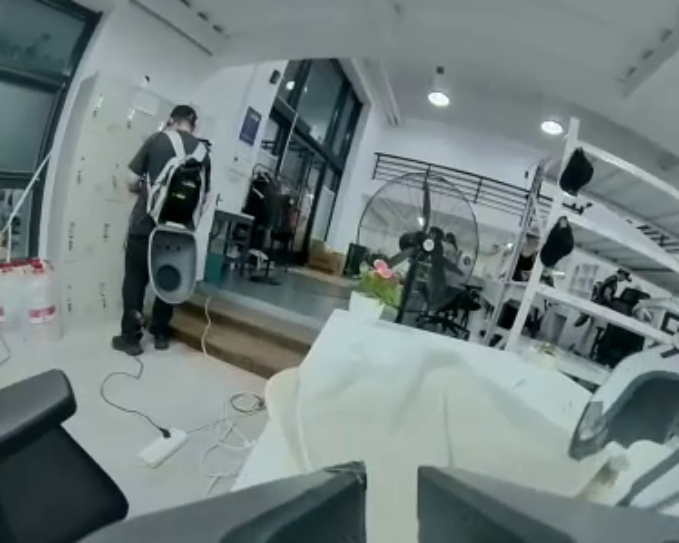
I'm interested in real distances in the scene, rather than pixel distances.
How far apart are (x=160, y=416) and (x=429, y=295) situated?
1.573 meters

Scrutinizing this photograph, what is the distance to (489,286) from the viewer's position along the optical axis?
2420 millimetres

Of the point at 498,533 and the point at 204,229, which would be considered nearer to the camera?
the point at 498,533

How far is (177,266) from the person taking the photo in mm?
1591

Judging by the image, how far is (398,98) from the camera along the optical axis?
6.682 meters

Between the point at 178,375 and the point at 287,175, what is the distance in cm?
430.5

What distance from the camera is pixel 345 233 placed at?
6.896 m

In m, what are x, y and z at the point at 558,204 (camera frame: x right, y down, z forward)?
(1.107, -0.412, 1.181)

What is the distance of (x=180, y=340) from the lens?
6.359 ft

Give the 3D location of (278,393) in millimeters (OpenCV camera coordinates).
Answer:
(-68, 126, 272)

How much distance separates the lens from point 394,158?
746.0cm

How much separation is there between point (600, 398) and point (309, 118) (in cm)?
595.1

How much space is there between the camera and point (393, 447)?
214mm

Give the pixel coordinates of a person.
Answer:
(146,162)

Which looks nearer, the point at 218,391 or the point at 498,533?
the point at 498,533

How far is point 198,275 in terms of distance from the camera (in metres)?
2.792

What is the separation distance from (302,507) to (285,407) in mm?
200

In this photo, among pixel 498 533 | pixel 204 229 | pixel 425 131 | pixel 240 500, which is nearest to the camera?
pixel 498 533
